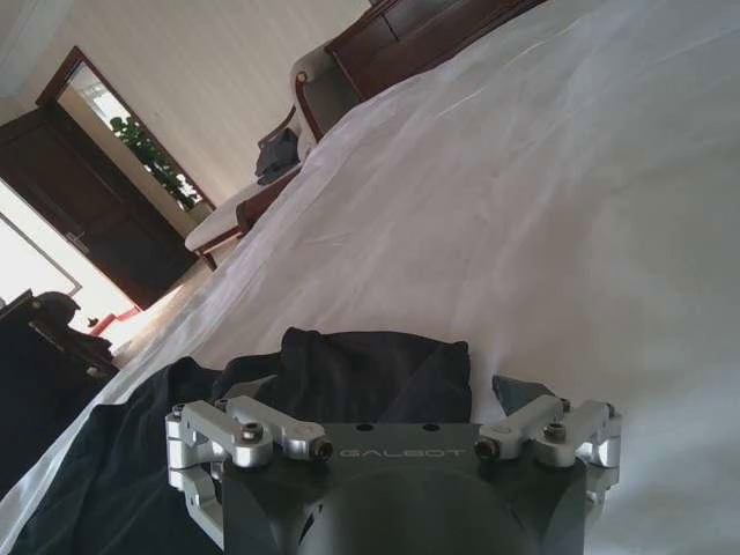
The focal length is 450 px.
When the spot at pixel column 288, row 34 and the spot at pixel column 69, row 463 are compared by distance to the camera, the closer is the spot at pixel column 69, row 463.
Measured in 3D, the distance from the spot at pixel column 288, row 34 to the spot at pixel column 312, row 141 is 1.02 meters.
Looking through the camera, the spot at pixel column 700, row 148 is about 0.26 meters away.
